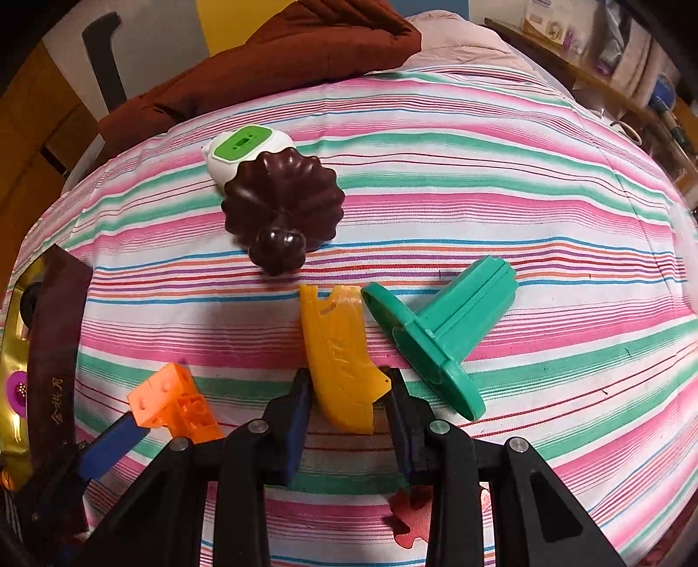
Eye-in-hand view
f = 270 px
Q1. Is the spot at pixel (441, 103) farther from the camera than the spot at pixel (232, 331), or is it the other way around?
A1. the spot at pixel (441, 103)

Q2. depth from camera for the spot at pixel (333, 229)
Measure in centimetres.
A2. 13.2 centimetres

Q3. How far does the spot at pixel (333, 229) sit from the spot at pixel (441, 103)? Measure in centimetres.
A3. 18.9 centimetres

